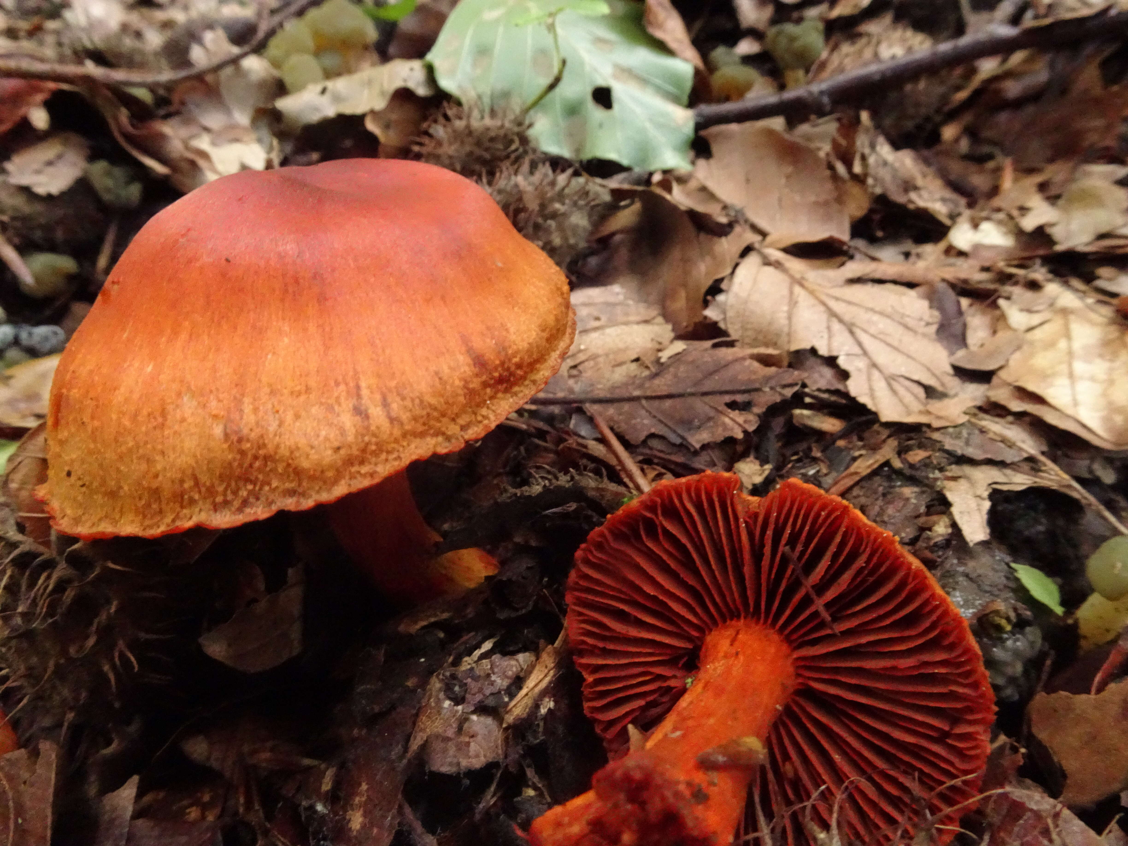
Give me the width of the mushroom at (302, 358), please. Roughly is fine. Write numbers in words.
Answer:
two inches
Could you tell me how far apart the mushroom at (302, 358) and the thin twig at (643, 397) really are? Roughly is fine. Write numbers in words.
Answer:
two inches
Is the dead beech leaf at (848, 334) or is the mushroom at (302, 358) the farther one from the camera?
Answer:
the dead beech leaf
